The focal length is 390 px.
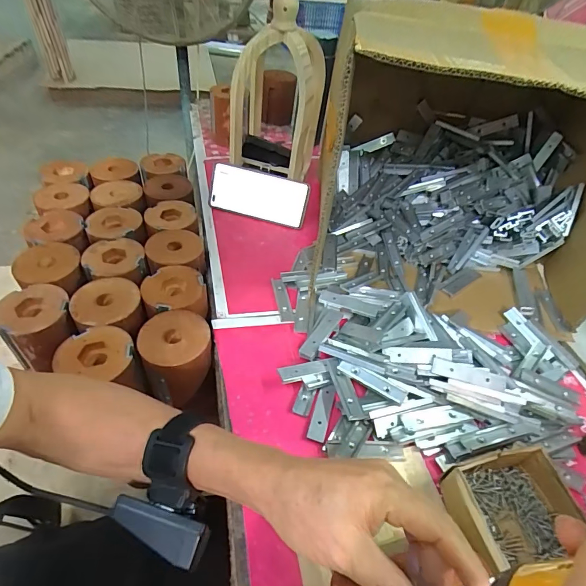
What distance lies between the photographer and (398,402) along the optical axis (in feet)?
1.36

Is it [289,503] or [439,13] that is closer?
[289,503]

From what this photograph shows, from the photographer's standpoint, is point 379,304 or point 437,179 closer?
point 379,304

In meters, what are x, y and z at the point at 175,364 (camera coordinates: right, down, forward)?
(-0.125, 0.076, 0.413)

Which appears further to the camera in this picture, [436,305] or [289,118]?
[289,118]

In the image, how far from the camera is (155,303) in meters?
0.47

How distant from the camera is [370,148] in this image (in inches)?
28.11

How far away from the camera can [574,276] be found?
0.55m

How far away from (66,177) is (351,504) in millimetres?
670

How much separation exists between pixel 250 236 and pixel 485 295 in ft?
1.22

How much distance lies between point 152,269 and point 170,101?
2354 millimetres

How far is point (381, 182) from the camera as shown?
68.4 centimetres

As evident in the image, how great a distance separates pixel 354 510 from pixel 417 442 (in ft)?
0.66

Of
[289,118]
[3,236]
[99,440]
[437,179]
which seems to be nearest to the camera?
[99,440]

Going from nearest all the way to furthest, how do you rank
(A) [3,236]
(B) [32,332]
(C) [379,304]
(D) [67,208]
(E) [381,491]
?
(E) [381,491], (B) [32,332], (C) [379,304], (D) [67,208], (A) [3,236]

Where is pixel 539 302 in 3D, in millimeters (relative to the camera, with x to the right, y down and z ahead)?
(368, 14, 579)

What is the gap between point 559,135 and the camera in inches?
25.39

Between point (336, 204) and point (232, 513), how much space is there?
0.50 metres

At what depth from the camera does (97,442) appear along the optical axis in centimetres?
30.0

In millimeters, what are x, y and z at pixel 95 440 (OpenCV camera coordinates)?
(-153, 114, 300)

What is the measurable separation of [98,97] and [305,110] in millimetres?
2378

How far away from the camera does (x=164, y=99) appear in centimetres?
248.7

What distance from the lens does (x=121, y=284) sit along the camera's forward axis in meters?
0.49
